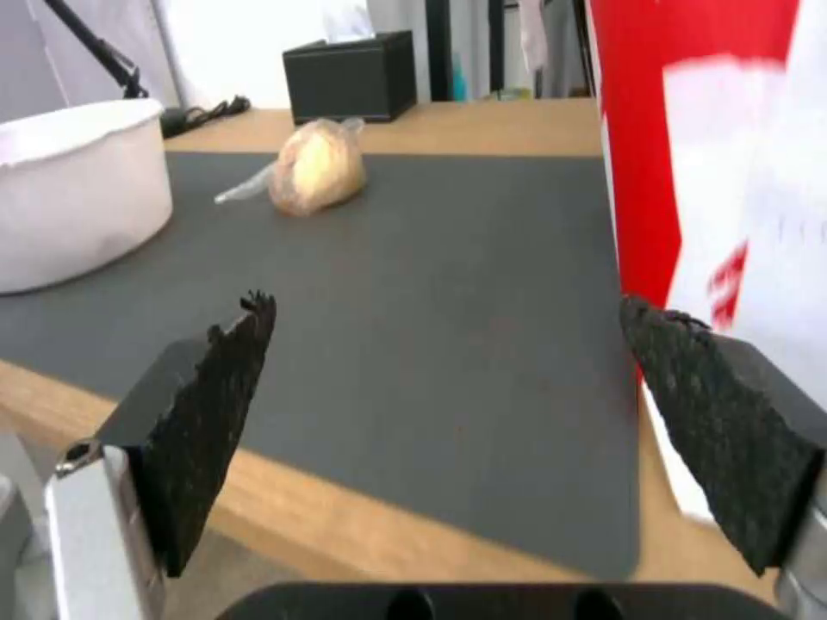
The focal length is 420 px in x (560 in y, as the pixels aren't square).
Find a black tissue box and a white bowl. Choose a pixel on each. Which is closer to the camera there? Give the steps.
Black tissue box: at (360, 78), depth ≈ 70.4 cm
White bowl: at (84, 177), depth ≈ 38.1 cm
Compare the depths: 38.1 < 70.4
Closer: white bowl
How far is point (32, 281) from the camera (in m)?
0.386
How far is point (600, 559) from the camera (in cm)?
16.6
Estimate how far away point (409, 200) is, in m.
0.447
